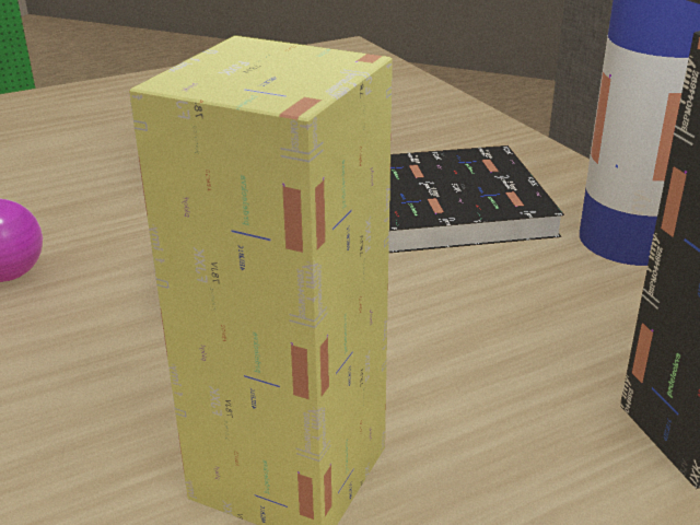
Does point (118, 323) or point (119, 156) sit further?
point (119, 156)

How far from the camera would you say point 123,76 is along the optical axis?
3.185ft

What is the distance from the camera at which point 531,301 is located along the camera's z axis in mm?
577

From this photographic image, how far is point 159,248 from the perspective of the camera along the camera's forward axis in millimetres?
352

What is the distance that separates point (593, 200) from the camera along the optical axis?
0.62 m

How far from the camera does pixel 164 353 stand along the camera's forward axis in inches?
20.87

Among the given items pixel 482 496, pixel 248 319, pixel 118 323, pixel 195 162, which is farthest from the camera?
pixel 118 323

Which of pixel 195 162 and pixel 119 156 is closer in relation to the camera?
pixel 195 162

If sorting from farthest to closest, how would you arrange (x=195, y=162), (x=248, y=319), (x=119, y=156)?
1. (x=119, y=156)
2. (x=248, y=319)
3. (x=195, y=162)

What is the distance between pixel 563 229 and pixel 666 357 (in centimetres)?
23.7

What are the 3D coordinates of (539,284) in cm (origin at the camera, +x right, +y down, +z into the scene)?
(12.9, 1.5, 59.4)

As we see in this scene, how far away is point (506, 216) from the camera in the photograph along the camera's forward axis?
0.64 metres

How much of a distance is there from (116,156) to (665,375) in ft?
1.73

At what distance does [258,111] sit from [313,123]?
2.0 centimetres

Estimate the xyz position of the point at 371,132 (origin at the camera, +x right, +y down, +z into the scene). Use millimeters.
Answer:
(8, -52, 346)

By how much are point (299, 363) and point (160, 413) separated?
0.538 feet

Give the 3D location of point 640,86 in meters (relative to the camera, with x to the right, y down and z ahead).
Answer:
(0.185, -0.112, 0.554)

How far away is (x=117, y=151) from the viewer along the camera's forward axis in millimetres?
792

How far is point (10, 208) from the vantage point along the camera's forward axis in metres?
0.58

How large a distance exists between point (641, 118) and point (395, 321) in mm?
206

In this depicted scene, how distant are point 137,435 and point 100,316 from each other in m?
0.12

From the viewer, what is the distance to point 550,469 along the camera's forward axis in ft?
1.46
